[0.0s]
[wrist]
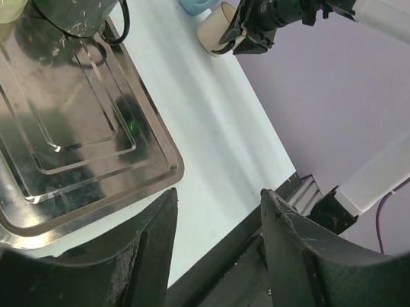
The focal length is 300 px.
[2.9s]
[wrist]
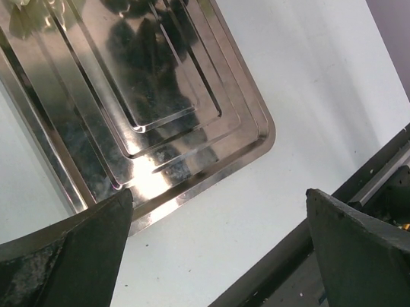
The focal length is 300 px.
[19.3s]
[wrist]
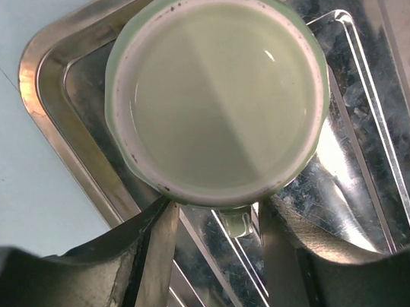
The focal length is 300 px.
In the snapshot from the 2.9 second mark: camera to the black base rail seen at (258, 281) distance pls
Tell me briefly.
Roughly 34.8 cm from the viewpoint.
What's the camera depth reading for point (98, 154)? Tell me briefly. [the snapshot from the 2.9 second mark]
The depth is 28.6 cm.
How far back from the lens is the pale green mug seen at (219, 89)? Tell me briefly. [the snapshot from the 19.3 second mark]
The depth is 10.6 cm.
